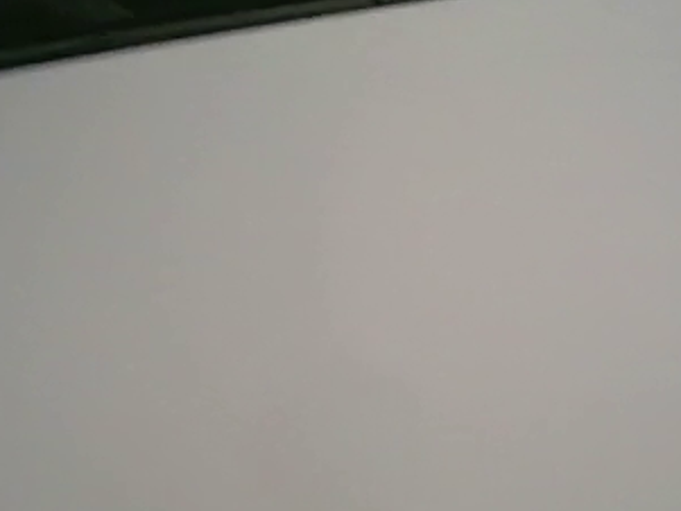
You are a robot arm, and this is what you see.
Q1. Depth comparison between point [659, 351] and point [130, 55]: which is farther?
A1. Point [130, 55].

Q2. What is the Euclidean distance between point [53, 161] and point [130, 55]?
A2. 12.4 centimeters.

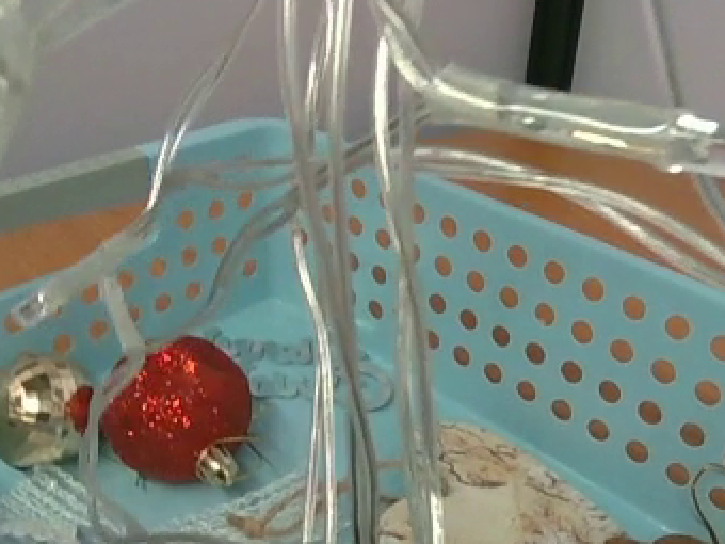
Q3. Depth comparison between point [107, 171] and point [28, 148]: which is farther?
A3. Point [28, 148].

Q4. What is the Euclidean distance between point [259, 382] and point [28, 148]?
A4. 26.1 centimeters.

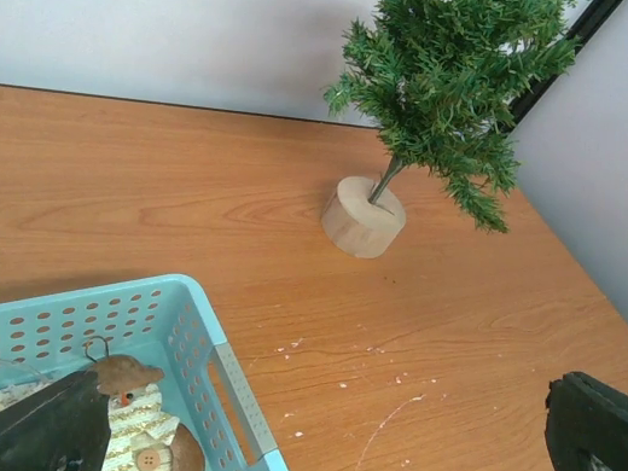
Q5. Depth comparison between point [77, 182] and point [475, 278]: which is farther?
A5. Point [475, 278].

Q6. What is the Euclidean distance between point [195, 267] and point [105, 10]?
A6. 31.5 centimeters.

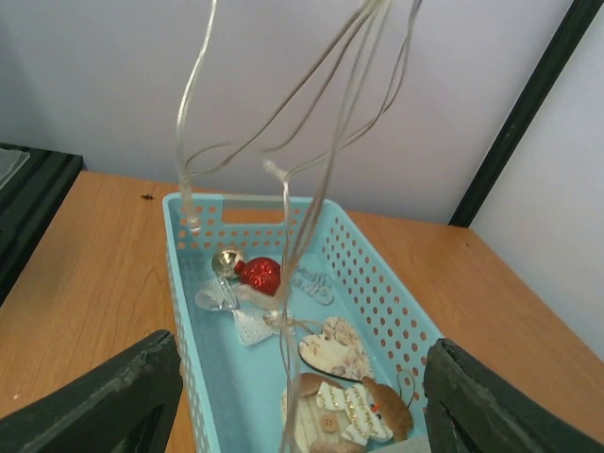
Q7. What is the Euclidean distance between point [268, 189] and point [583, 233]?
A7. 51.0 centimeters.

